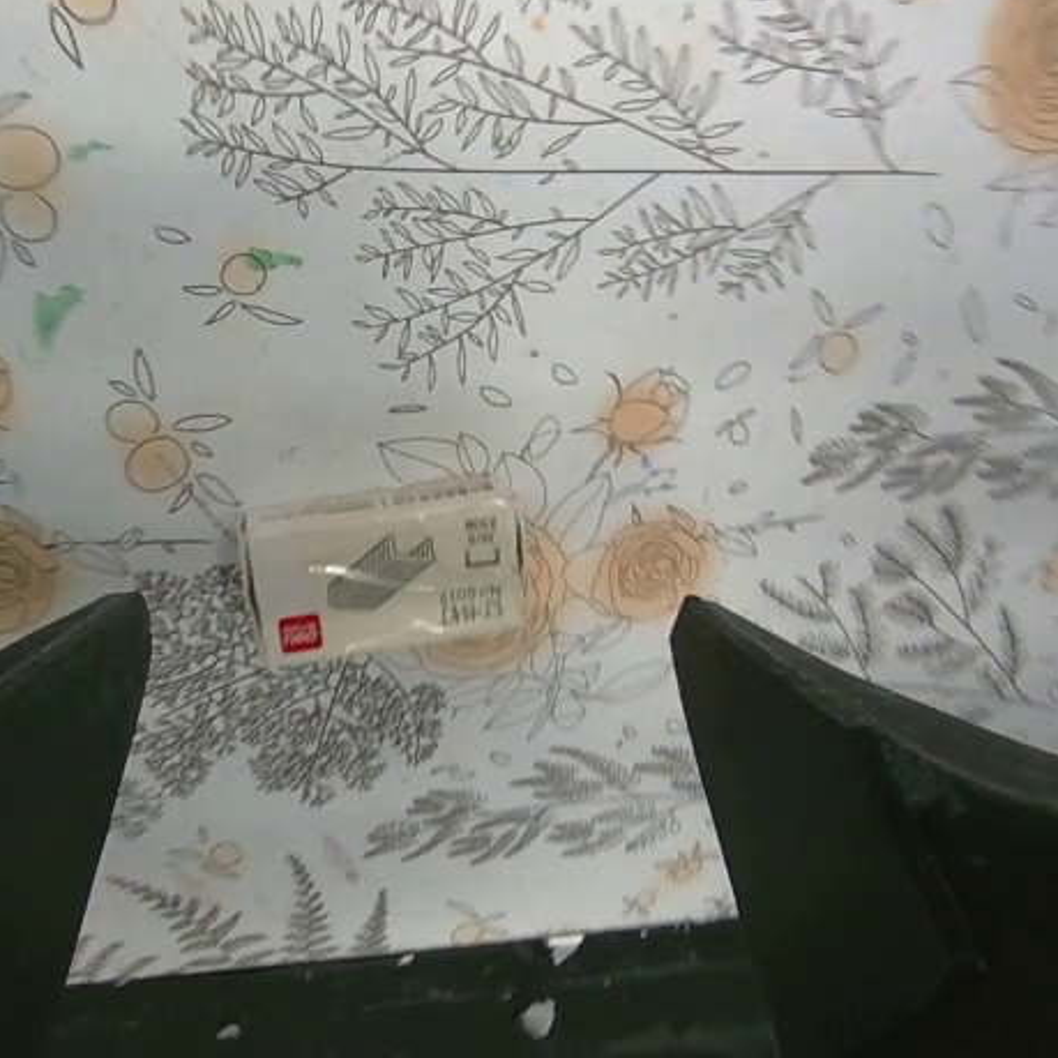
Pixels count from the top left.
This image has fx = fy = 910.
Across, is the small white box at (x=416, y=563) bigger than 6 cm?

No

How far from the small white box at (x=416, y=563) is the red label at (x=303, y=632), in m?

0.027

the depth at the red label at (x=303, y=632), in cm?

18.3

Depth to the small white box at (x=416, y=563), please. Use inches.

7.2

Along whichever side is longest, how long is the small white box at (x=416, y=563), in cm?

5.6

